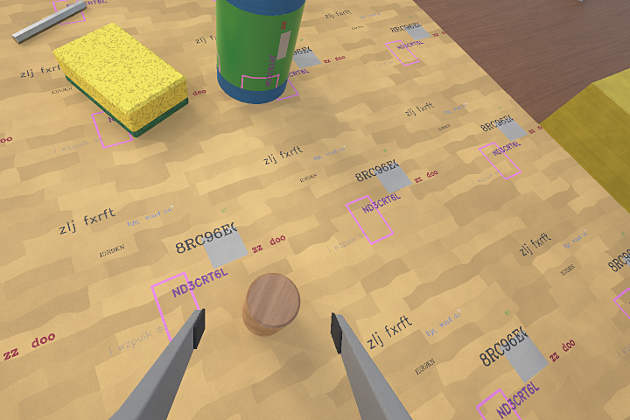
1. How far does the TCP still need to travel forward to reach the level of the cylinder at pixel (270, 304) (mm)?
Roughly 38 millimeters.
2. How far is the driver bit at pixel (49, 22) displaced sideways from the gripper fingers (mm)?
Roughly 202 millimeters to the left.
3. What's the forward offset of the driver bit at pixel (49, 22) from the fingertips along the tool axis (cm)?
18.9 centimeters more.
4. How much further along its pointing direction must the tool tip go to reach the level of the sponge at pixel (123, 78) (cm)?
Still 13.2 centimeters.
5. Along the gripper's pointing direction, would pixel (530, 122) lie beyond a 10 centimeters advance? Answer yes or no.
yes
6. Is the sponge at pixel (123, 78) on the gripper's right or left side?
left
